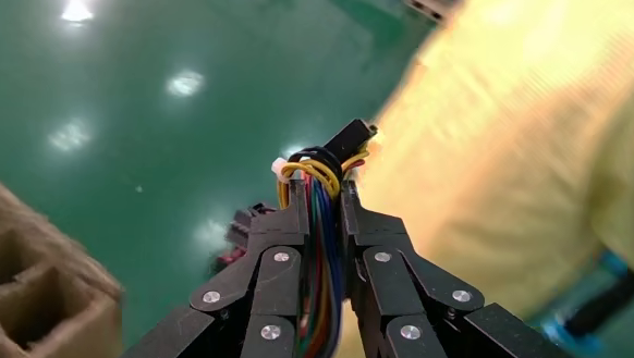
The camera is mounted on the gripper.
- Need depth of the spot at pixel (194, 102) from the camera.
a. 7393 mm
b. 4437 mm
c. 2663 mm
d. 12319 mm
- c. 2663 mm
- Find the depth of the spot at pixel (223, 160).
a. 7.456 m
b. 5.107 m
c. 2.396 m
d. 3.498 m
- c. 2.396 m
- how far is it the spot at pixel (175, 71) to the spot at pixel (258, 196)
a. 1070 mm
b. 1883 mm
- a. 1070 mm
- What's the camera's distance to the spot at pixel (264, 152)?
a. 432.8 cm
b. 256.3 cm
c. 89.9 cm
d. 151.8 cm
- b. 256.3 cm
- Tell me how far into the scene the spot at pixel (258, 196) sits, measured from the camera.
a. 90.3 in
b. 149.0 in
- a. 90.3 in
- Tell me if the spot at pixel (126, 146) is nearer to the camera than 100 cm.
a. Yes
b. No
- b. No
